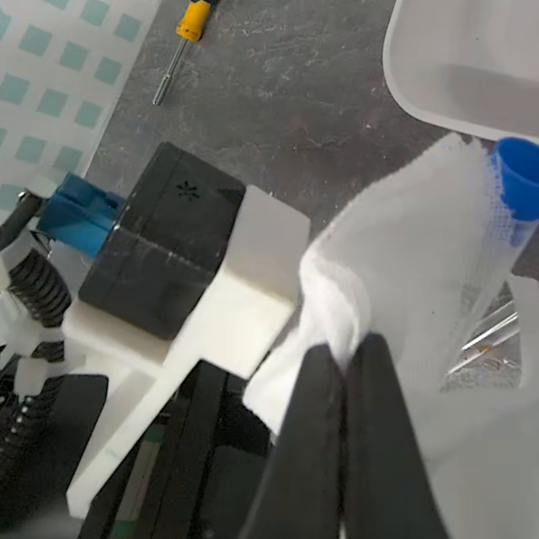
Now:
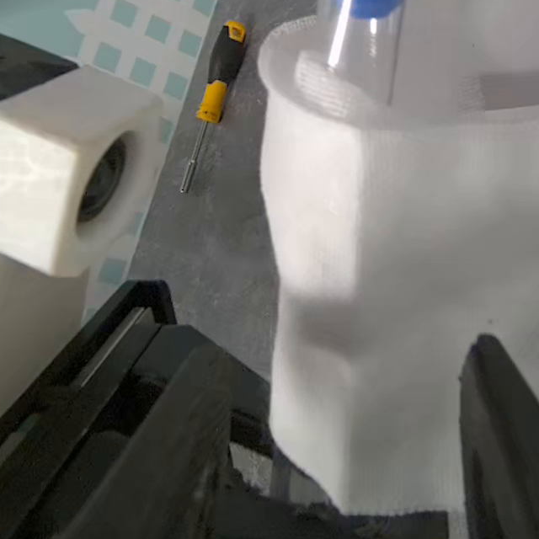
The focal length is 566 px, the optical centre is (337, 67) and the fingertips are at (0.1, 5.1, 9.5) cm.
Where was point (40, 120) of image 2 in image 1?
[260, 277]
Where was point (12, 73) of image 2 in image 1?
[213, 211]
